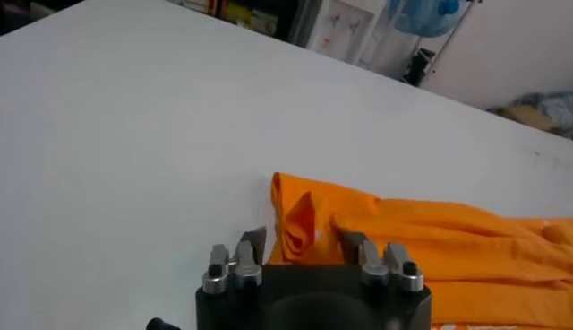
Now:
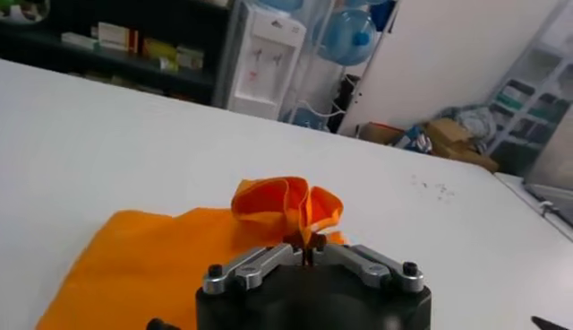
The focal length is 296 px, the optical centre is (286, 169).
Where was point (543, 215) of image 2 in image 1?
out of view
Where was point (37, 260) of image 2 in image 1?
[217, 151]
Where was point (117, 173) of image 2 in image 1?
[257, 96]
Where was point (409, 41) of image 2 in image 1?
[497, 15]
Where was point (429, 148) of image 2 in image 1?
hidden
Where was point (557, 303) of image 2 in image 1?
out of view
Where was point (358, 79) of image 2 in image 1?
[434, 54]
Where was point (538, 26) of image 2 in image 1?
out of view
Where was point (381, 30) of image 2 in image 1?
[471, 1]
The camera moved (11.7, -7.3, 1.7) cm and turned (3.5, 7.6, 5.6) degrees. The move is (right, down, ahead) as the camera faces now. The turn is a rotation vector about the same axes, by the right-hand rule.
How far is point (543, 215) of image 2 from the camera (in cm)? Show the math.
In image 1: out of view, so can't triangulate
Depth by eye ≈ 72.2 cm
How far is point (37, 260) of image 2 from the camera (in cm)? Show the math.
In image 1: (217, 151)
Lens distortion: small
Corrected for the turn = (217, 151) rotated by (-3.5, -7.6, -5.6) degrees = (174, 178)
Shift in x = 174 - 37 = 137 px
Pixels from centre = 174 - 286 = -112 px
Depth = (focal length * move right - pixels from centre * move ahead) / shift = (296 * 11.7 - (-112) * 1.7) / 137 = (3463.2 - (-190.4)) / 137 = 3653.6 / 137 = 26.7 cm
